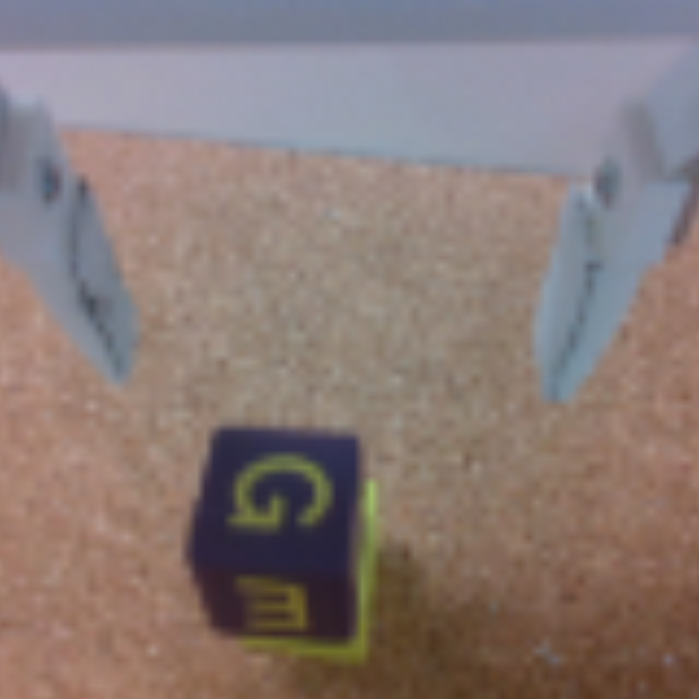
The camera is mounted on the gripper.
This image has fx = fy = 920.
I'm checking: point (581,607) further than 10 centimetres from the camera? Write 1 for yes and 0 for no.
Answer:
1
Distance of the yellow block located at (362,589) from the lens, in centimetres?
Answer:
22 centimetres
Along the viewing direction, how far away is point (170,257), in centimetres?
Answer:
34 centimetres
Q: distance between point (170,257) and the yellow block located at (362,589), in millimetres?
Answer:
169 millimetres
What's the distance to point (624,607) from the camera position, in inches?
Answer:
10 inches
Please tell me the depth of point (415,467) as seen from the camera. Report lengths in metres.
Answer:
0.28 metres
